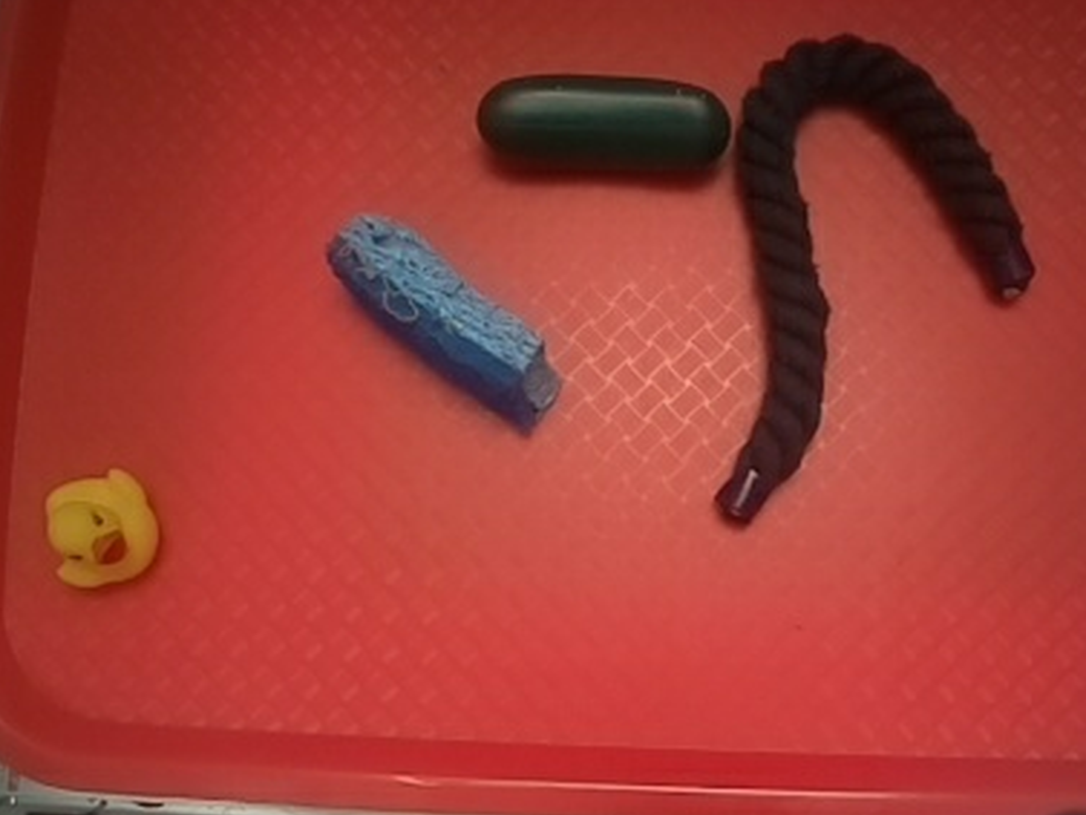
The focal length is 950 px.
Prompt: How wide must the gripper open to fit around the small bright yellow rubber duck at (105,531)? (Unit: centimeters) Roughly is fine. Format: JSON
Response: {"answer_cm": 3}

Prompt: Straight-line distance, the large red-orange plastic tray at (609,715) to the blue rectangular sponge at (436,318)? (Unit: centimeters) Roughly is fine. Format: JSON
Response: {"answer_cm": 12}

